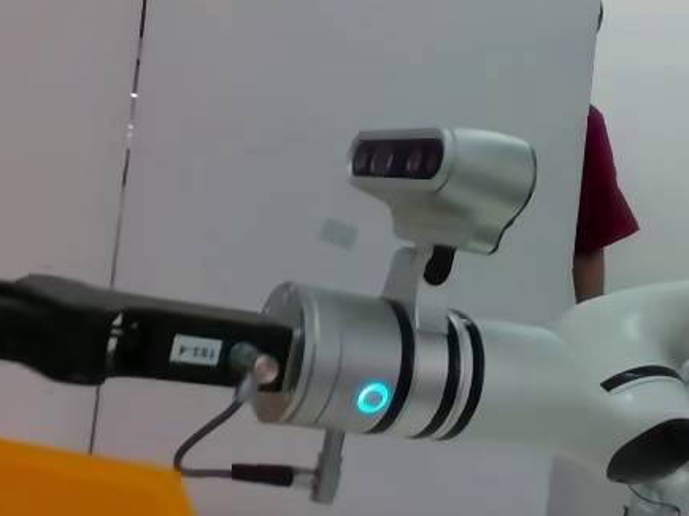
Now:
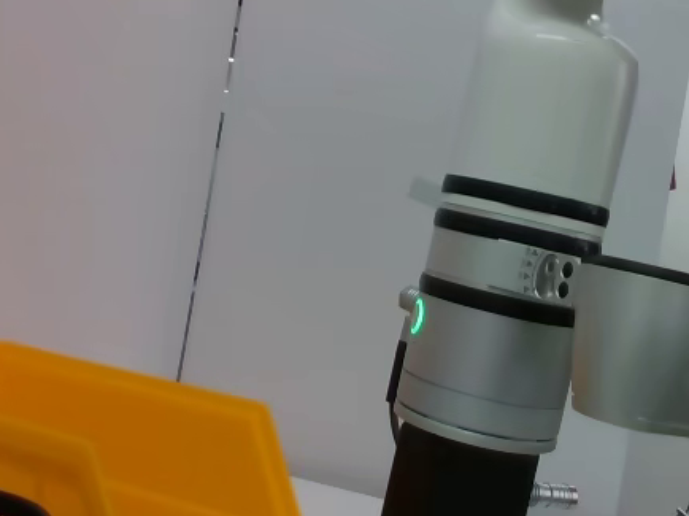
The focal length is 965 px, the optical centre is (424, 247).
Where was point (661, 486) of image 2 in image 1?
[594, 504]
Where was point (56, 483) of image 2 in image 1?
out of view
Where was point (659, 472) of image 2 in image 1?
[591, 490]
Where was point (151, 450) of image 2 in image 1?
out of view
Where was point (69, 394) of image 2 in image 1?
out of view
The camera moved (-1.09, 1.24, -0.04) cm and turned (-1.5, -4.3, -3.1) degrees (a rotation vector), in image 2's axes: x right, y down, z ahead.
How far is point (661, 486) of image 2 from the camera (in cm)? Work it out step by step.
Same point in image 1: (594, 504)
Lens distortion: small
With the camera's turn undone = (594, 504) rotated by (1.5, 4.3, 3.1) degrees = (655, 492)
Disparity in x = 655 - 661 = -6 px, too small to triangulate
Depth by eye ~ 227.7 cm
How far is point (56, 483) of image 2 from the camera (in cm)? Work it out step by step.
Same point in image 1: out of view, so can't triangulate
Depth by eye ~ 39.4 cm
